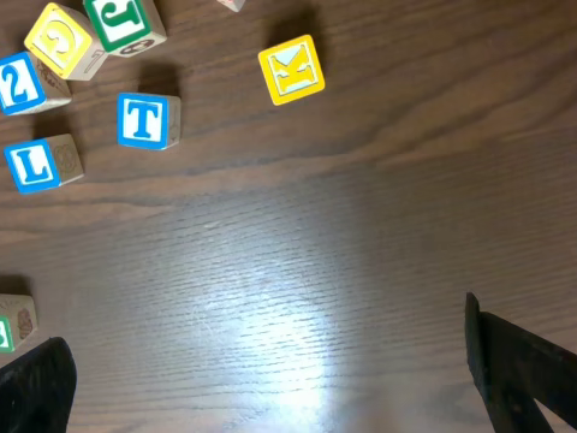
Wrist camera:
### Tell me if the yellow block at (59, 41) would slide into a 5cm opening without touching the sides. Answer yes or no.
yes

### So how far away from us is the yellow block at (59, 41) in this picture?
about 21.9cm

